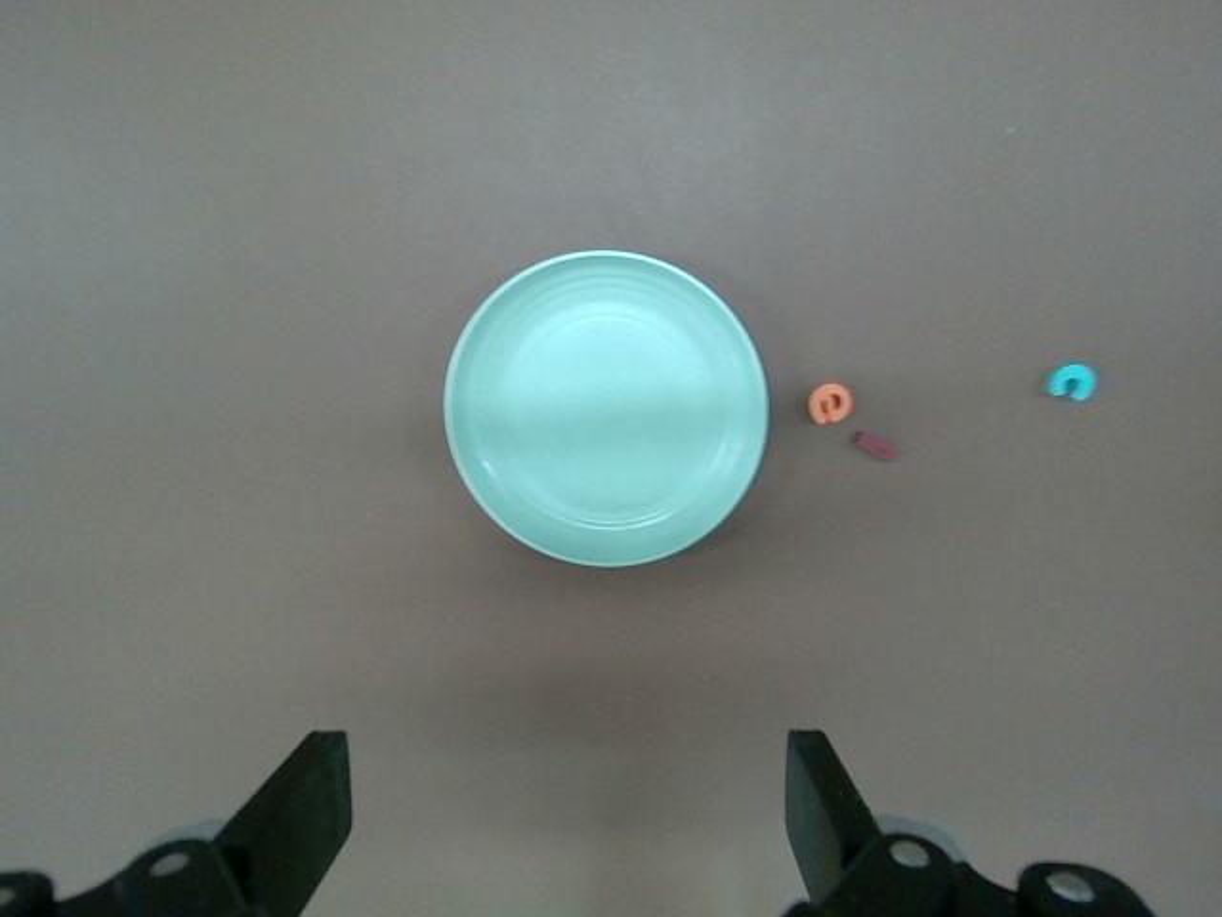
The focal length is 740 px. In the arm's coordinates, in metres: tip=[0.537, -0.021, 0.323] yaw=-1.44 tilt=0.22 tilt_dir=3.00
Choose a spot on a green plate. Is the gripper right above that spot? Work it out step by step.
Green plate: pixel (608, 409)
Going straight down, the gripper lands at: (630, 415)
Offset right in the picture ~ -0.014 m
Offset up in the picture ~ 0.003 m
Picture right, in the arm's axes = (cos(yaw), sin(yaw)) = (cos(-1.44), sin(-1.44)) = (0.130, -0.991)
Picture up, in the arm's axes = (-sin(yaw), cos(yaw)) = (0.991, 0.130)
Move = offset right * picture right + offset up * picture up = -0.014 * (0.130, -0.991) + 0.003 * (0.991, 0.130) = (0.001, 0.014) m
Goal = tip + move = (0.537, -0.021) + (0.001, 0.014) = (0.538, -0.007) m
Length of the move = sqrt(0.001**2 + 0.014**2) = 0.014 m
Lined up (within 0.02 m)? 0.014 < 0.02, so yes
